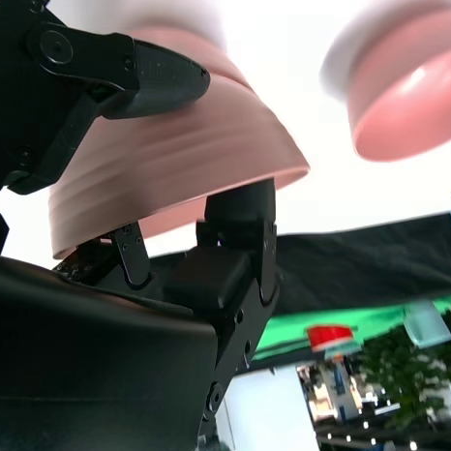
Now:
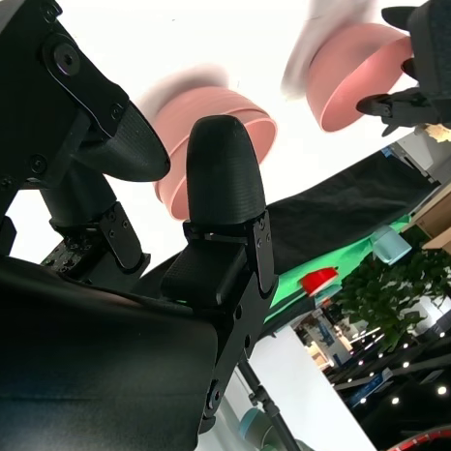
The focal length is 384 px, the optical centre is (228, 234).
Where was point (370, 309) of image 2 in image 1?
[390, 376]
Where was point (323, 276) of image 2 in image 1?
[335, 333]
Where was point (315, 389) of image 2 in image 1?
[299, 443]
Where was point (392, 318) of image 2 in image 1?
[411, 395]
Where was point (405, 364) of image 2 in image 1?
[414, 446]
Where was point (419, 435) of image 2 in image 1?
out of view
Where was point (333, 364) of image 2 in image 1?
[337, 415]
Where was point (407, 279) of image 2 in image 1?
[442, 359]
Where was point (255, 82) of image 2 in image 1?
[275, 60]
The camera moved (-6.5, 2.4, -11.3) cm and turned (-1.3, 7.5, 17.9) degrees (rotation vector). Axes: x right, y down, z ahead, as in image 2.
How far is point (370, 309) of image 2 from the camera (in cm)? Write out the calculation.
Match in image 1: (390, 376)
Lens distortion: small
Corrected for the turn = (390, 376) rotated by (1.3, -7.5, -17.9) degrees = (365, 314)
Disparity in x = 365 − 370 = -5 px, too small to triangulate
Depth by eye ≈ 383.0 cm
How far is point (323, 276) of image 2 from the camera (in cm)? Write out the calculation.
Match in image 1: (335, 333)
Lens distortion: small
Corrected for the turn = (335, 333) rotated by (1.3, -7.5, -17.9) degrees = (306, 292)
Disparity in x = 306 − 323 = -17 px
Pixels from centre = 306 − 228 = 78 px
Depth = (focal length × move right − pixels from centre × move ahead) ÷ disparity = (384 × (-6.5) − 78 × (-11.3)) ÷ (-17) = (-2496 − (-881.4)) ÷ (-17) = -1614.6 ÷ (-17) = 95.0 cm
